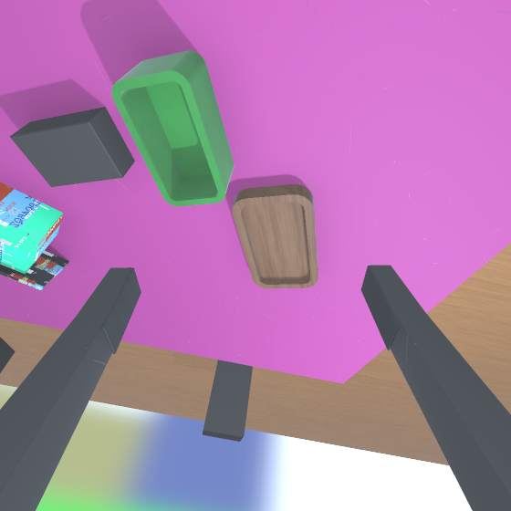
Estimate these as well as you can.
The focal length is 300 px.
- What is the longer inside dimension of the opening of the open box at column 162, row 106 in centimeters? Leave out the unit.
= 9.1
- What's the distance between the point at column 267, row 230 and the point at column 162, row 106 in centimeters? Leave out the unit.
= 15.3
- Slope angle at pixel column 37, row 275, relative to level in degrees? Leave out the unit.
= 53
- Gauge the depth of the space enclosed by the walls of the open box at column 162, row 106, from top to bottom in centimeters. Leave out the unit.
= 3.9
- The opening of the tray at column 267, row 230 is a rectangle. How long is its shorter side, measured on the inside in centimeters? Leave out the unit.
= 6.4
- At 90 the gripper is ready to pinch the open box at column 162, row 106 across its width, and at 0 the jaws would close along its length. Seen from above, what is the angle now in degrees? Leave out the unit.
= 78
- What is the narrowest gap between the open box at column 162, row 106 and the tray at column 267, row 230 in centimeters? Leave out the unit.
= 2.2
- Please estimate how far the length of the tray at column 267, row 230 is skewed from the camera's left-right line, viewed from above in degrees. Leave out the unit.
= 79
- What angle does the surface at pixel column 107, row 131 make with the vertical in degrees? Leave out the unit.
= 0
